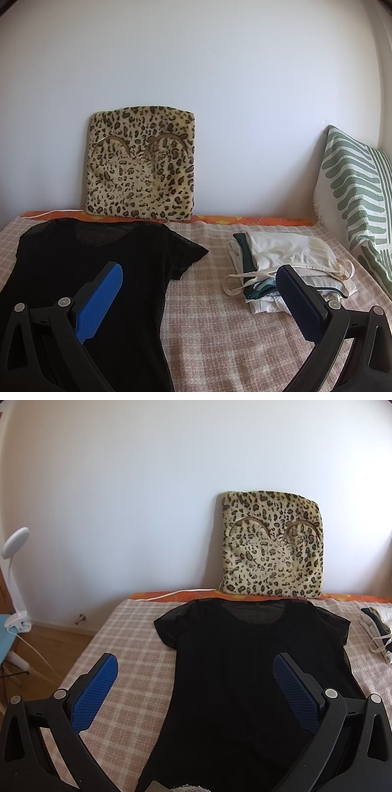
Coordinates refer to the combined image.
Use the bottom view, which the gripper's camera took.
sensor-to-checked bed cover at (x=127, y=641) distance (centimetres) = 44.7
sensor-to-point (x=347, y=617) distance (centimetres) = 43.2
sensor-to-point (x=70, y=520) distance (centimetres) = 69.9
